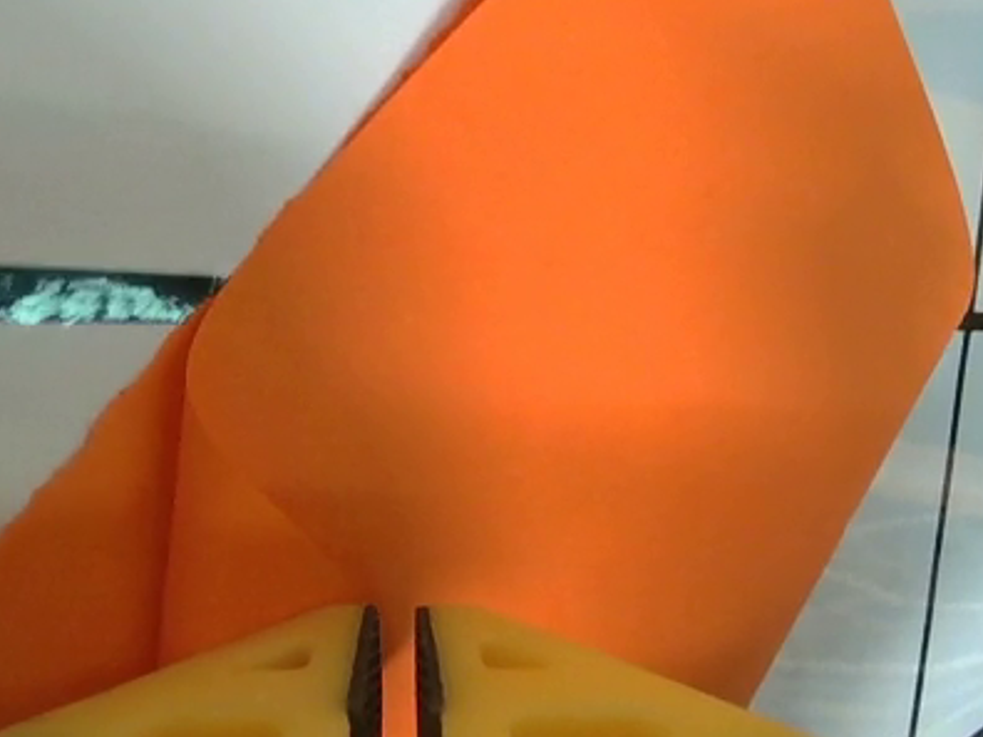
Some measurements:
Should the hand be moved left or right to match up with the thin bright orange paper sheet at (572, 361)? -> Right
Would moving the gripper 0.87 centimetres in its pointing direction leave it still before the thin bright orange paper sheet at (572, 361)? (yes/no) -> Yes
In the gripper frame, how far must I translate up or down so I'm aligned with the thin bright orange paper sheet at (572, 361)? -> Up by 1.9 centimetres
